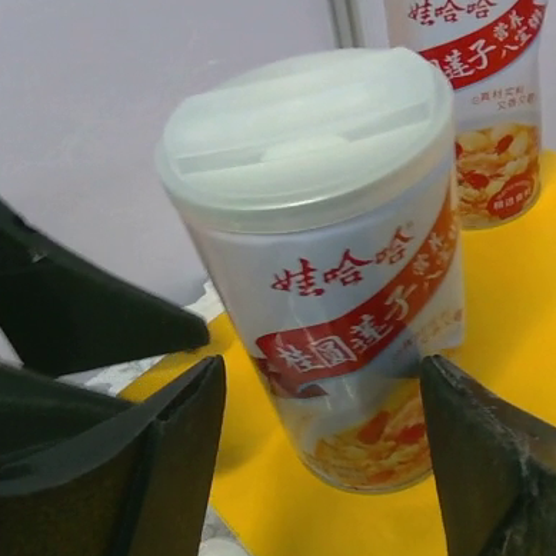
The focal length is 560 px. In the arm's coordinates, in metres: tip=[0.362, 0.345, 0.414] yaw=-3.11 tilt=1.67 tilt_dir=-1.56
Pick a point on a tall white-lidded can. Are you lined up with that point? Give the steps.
Tall white-lidded can: at (308, 170)
Where the gripper would land if lowered vertically: (324, 367)
Error right in the picture ≈ 0.009 m (measured in the arm's xy plane; from this camera angle, the point appears left of the landing spot)
Error up in the picture ≈ 0.007 m
Picture right, in the arm's axes = (cos(yaw), sin(yaw)) = (cos(-3.11), sin(-3.11)) = (-1.000, -0.032)
Picture up, in the arm's axes = (-sin(yaw), cos(yaw)) = (0.032, -1.000)
Move = error right × picture right + error up × picture up = 0.009 × (-1.000, -0.032) + 0.007 × (0.032, -1.000) = (-0.009, -0.007) m
Goal = tip + move = (0.362, 0.345) + (-0.009, -0.007) = (0.353, 0.338) m
Distance to move = √((-0.009)² + (-0.007)²) = 0.011 m
Lined up (within 0.02 m)? 0.011 < 0.02, so yes
